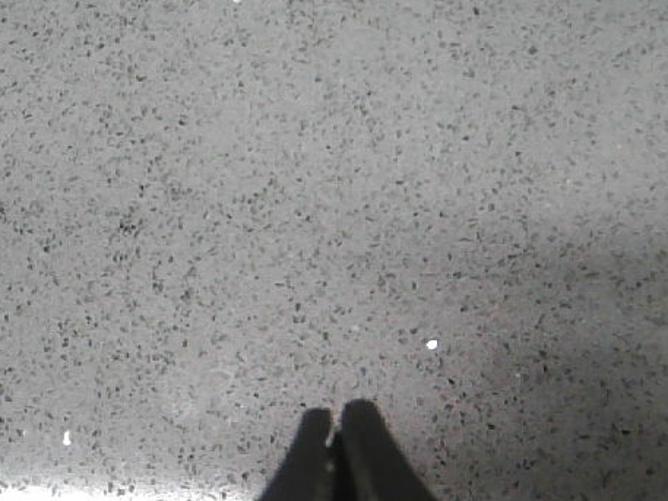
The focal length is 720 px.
depth reading for the spot at (309, 29)	28.8 cm.
estimated 3D distance, the spot at (309, 29) to the spot at (279, 332)	12.0 cm.
the spot at (279, 332) observed depth	26.1 cm.
